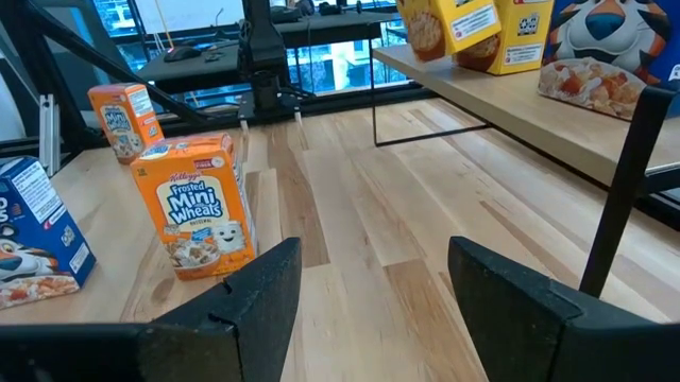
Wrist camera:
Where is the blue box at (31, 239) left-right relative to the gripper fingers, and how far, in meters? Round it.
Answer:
0.27 meters to the left.
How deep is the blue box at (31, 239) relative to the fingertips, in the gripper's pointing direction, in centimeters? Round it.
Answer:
15 centimeters.
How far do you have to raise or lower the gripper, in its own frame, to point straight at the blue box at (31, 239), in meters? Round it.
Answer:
0.08 meters down.
